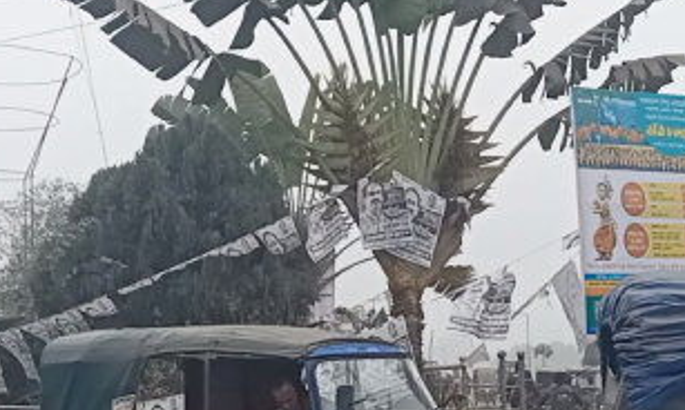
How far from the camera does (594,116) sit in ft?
44.7

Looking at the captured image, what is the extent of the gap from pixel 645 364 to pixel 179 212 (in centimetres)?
1276

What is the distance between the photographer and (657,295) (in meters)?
8.23

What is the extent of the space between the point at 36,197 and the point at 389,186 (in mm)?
24002

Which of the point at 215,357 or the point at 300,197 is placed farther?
the point at 300,197

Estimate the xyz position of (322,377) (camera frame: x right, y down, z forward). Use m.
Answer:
(-0.15, 1.28, 11.21)

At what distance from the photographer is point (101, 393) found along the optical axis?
12416mm

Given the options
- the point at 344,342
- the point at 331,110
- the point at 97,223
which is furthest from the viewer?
the point at 97,223

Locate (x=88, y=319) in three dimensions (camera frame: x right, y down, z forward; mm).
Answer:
(-3134, 1422, 18891)

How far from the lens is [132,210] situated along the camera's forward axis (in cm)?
2065

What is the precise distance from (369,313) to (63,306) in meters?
4.94

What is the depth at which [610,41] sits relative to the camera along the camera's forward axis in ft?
58.4

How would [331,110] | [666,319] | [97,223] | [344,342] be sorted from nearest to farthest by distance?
[666,319]
[344,342]
[331,110]
[97,223]

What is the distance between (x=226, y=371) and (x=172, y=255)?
8286 mm

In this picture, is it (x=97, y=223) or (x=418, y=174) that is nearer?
(x=418, y=174)

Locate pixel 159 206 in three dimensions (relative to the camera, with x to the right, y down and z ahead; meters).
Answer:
(-2.43, 0.02, 20.36)

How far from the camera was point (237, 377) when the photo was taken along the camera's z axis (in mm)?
12346

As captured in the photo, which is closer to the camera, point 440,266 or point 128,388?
point 128,388

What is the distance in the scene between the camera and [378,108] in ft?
54.7

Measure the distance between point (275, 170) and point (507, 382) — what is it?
7742 millimetres

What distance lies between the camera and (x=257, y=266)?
20.5m

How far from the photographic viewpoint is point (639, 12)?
1776cm

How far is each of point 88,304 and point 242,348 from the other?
785 cm
